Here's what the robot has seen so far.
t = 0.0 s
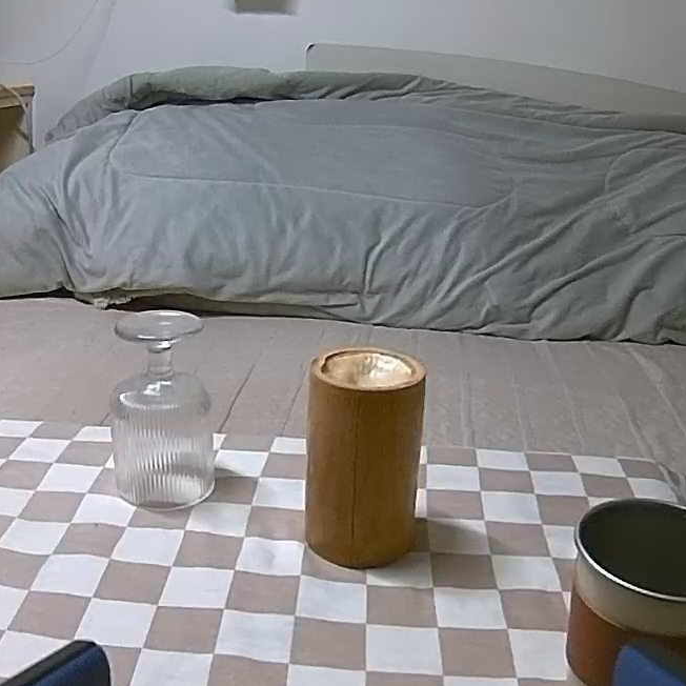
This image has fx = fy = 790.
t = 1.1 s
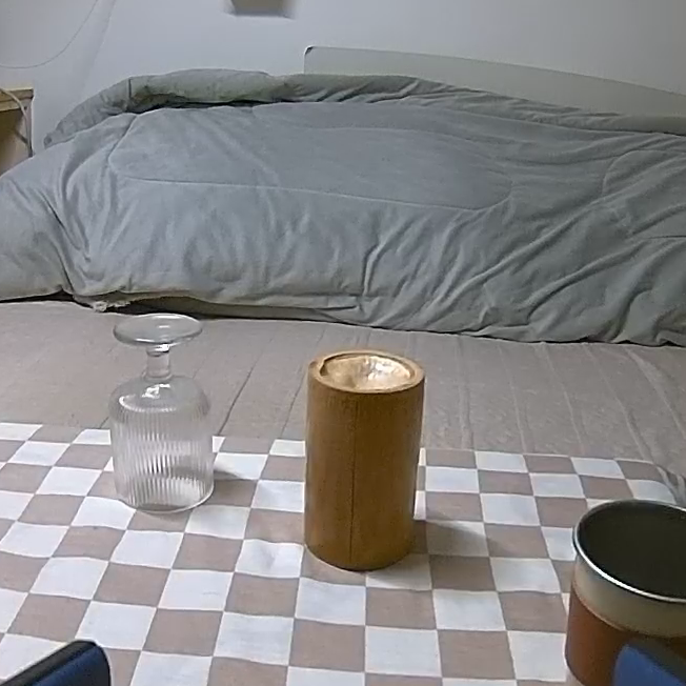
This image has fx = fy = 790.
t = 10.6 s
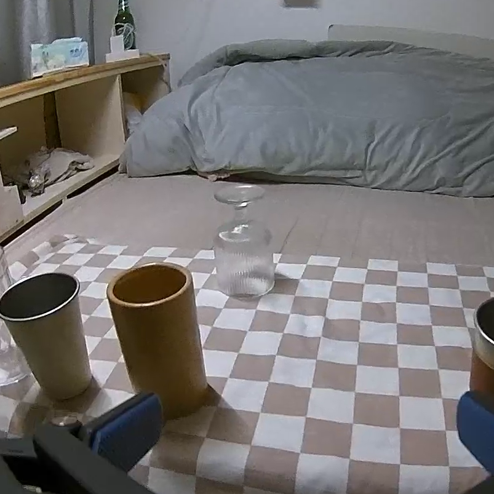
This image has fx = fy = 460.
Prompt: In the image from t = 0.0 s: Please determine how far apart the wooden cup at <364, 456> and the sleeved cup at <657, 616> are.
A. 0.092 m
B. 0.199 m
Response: B.

